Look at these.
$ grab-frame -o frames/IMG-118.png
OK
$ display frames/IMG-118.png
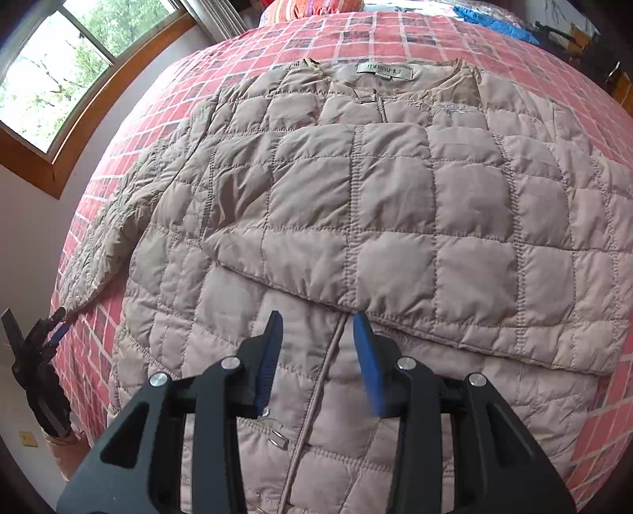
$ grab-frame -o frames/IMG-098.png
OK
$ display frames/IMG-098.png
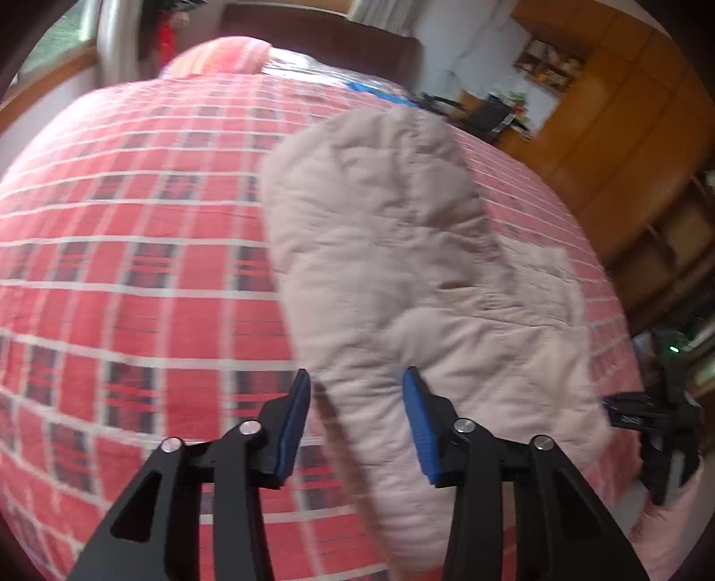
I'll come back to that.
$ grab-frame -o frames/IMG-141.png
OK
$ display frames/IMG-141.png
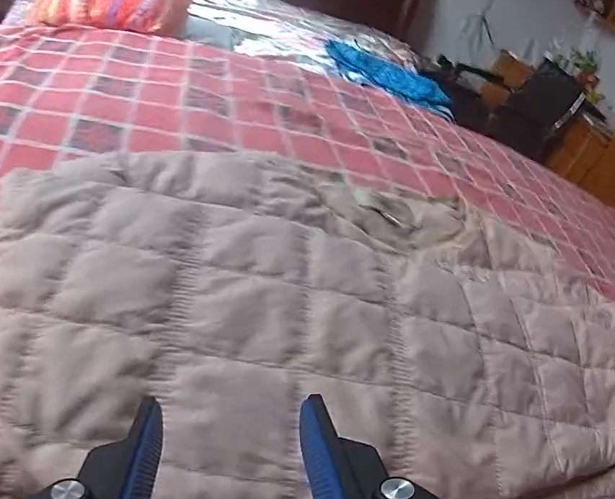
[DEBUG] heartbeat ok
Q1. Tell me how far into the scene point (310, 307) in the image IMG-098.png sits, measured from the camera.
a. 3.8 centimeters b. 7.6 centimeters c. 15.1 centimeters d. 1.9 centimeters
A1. c.

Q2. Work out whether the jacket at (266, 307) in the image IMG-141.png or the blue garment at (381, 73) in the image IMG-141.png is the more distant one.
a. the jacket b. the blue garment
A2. b.

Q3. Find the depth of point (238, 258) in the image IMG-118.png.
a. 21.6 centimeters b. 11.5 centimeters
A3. a.

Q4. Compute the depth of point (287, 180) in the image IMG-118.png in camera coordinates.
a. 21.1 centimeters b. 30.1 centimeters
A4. a.

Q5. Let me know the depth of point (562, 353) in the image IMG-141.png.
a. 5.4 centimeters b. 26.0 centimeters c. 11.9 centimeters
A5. b.

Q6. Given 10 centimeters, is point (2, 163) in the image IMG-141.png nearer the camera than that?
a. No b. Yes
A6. a.

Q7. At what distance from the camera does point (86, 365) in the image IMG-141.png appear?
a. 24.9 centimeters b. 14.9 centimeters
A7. b.

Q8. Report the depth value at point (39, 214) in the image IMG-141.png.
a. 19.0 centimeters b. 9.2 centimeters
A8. a.

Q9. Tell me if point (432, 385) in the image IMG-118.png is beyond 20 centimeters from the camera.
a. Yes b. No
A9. b.

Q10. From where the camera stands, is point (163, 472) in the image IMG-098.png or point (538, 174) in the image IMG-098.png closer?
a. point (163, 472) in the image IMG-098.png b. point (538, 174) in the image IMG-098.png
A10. a.

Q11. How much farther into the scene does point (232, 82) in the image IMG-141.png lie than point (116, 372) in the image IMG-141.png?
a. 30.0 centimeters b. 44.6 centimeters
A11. a.

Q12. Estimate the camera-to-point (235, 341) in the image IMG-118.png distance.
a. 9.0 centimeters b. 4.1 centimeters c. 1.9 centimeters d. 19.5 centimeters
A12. d.

